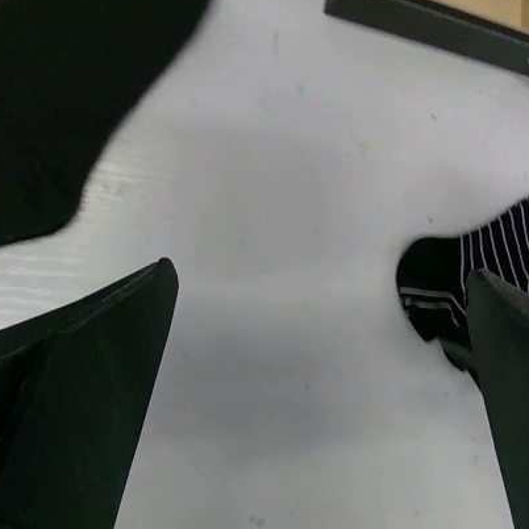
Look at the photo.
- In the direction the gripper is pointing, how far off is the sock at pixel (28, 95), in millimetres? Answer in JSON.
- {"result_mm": 135}
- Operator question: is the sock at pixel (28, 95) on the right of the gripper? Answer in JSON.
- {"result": false}
